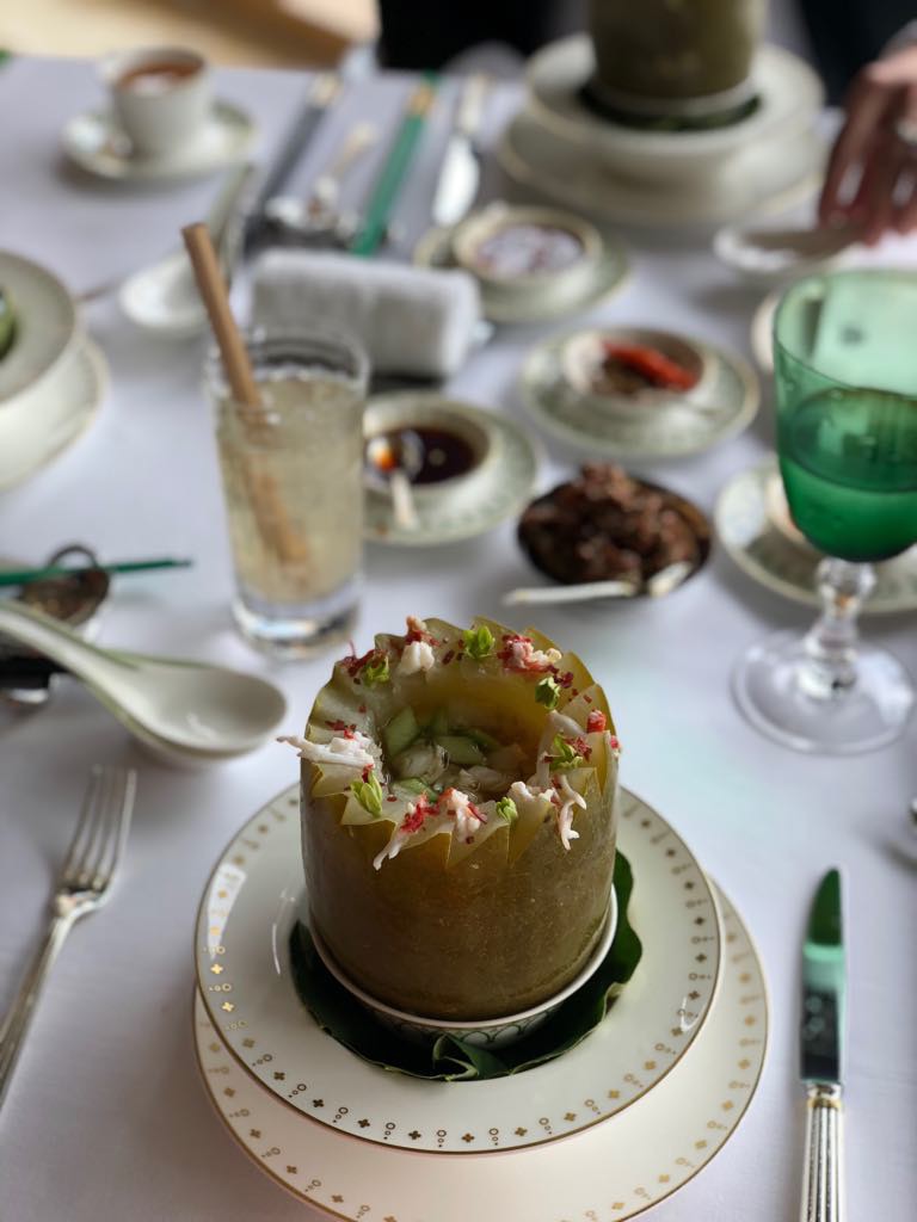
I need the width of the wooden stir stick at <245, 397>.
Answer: roughly 0.010 metres
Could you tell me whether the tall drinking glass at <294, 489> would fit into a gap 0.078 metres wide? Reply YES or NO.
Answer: YES.
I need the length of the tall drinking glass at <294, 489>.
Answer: Around 0.133 metres long.
